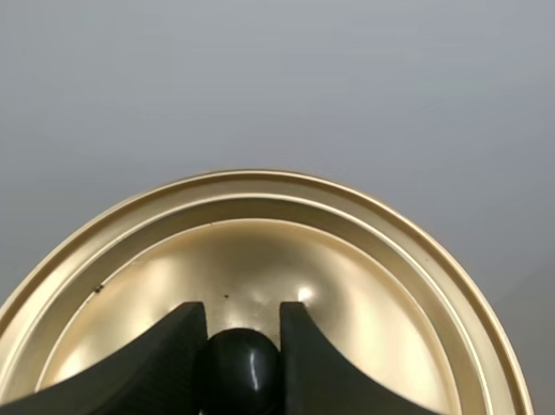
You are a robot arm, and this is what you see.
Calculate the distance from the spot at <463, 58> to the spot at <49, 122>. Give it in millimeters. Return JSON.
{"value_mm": 361}
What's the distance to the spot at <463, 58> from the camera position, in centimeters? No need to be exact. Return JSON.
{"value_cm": 37}
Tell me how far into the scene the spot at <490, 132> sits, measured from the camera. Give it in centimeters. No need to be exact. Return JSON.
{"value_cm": 40}
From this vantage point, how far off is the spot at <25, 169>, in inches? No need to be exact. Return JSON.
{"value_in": 14}
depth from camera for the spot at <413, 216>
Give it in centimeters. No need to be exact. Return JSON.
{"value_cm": 42}
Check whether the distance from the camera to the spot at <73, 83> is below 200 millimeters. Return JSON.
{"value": false}
